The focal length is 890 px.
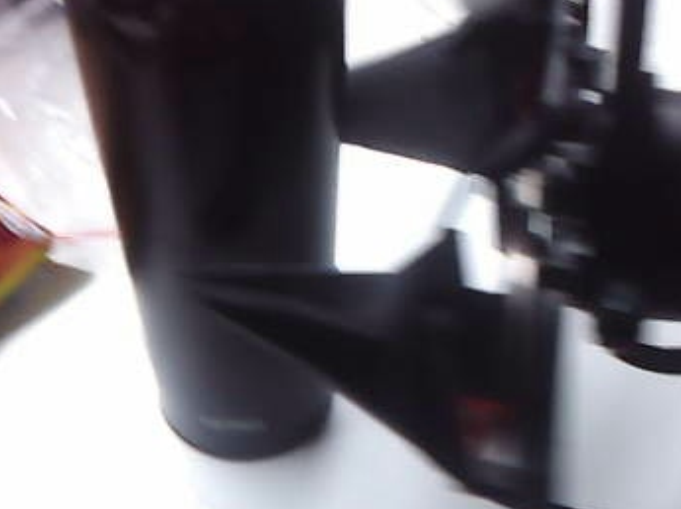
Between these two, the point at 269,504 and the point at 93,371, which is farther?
the point at 93,371

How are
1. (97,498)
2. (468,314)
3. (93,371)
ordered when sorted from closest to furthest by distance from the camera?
1. (468,314)
2. (97,498)
3. (93,371)

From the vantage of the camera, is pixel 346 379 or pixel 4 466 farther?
pixel 4 466

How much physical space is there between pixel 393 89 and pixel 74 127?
0.195 meters

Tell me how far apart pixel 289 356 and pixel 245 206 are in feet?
0.124

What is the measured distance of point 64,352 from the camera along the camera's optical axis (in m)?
0.343

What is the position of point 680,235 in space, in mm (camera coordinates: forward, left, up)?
(204, -78, 4)

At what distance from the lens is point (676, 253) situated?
20.5 cm

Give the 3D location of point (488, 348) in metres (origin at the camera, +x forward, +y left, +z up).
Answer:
(0.201, -0.034, -0.021)

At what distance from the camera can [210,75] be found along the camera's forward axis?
0.608ft

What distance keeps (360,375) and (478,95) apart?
9.4cm

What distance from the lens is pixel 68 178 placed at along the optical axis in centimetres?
38.9

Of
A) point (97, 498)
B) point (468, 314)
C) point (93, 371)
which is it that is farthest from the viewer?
point (93, 371)

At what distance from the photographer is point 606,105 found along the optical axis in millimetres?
206

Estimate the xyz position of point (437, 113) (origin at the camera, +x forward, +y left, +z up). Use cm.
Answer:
(26.2, -2.8, 4.1)

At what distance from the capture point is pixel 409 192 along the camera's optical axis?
407mm

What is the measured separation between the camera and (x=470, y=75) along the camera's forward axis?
0.255 m

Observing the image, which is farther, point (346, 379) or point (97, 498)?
point (97, 498)

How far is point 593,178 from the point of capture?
207 mm

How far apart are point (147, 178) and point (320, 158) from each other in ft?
0.133

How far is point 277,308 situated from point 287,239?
0.073 ft

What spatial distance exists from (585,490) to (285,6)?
0.212 m

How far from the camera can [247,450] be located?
30.9 cm
